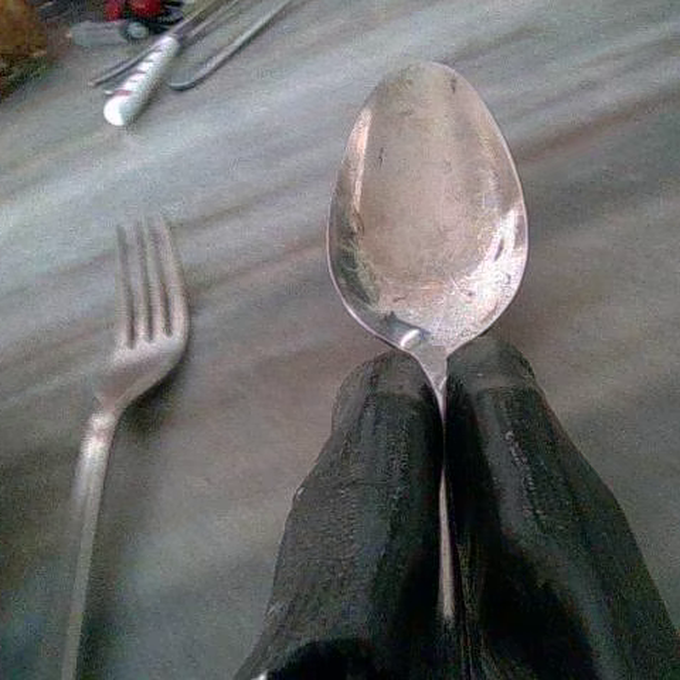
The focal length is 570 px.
Measured across, the spoon comes to 4.3 centimeters.
